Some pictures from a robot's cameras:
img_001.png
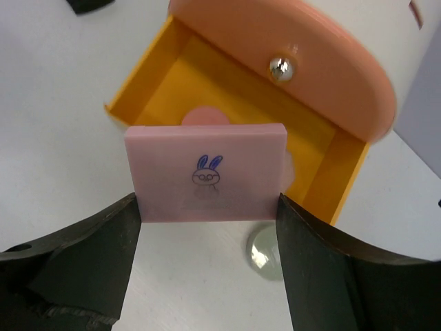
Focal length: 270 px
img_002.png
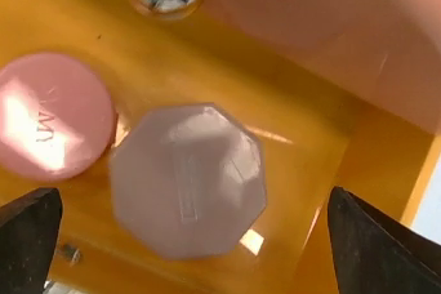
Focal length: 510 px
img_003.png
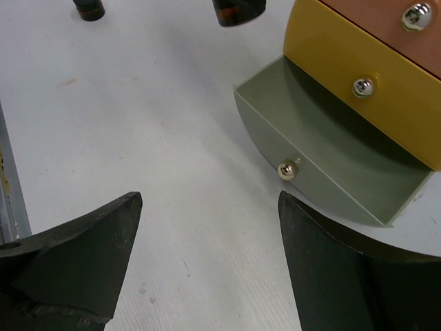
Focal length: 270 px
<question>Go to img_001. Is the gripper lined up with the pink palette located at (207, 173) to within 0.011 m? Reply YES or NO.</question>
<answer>NO</answer>
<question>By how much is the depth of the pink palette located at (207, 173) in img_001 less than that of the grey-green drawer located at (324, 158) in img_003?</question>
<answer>0.235 m</answer>
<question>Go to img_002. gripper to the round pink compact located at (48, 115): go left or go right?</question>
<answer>left</answer>
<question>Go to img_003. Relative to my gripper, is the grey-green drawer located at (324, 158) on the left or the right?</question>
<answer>right</answer>
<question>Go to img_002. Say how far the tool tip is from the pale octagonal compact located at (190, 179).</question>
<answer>0.057 m</answer>
